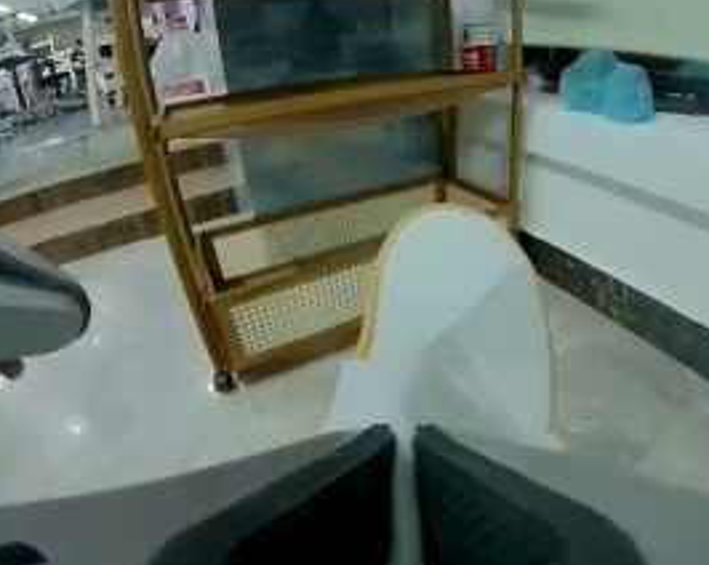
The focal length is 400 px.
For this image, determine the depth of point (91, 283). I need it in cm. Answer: about 112.7cm
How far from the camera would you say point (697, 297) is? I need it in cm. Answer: about 54.4cm
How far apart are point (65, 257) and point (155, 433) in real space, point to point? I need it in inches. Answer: about 36.7in
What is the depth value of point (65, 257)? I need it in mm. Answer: about 1253mm
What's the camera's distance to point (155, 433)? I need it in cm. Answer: about 67.4cm
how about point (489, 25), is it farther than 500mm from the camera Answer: yes
